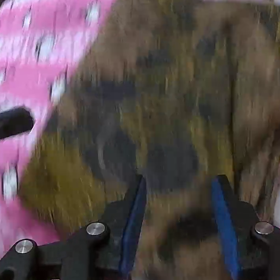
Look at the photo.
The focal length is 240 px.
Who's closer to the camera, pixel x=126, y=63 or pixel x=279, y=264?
pixel x=279, y=264
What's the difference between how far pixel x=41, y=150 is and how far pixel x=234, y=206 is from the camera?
5.6 inches
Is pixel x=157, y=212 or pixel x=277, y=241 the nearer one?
pixel x=277, y=241
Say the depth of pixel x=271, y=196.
5.9 inches
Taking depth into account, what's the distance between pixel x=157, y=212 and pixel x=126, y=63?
5.9 inches
